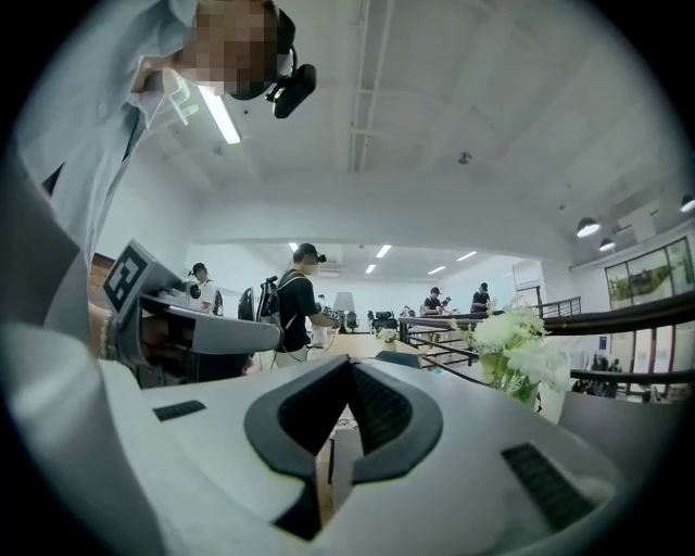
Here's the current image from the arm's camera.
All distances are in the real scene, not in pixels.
- Please give distance of pixel x=304, y=177 from pixel x=425, y=281. No need to be exact.
- 17 ft
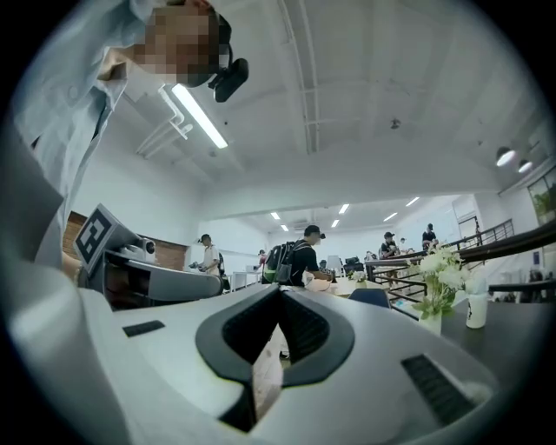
- Please give distance of pixel x=360, y=234 from pixel x=268, y=208. No need to be exact.
- 16 ft
